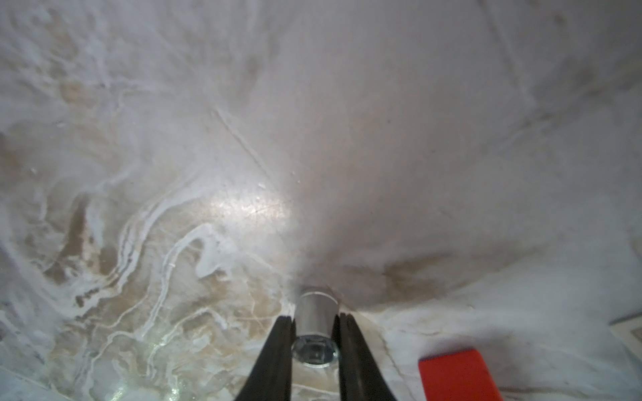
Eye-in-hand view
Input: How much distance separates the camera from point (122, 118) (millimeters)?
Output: 75
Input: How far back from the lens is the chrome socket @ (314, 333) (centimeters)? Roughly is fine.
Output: 8
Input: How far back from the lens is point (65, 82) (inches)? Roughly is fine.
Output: 3
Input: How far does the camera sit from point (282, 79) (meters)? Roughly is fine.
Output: 0.06
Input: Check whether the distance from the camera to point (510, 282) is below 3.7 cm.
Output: Nope.
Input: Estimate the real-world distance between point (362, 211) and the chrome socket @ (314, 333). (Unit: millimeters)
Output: 45
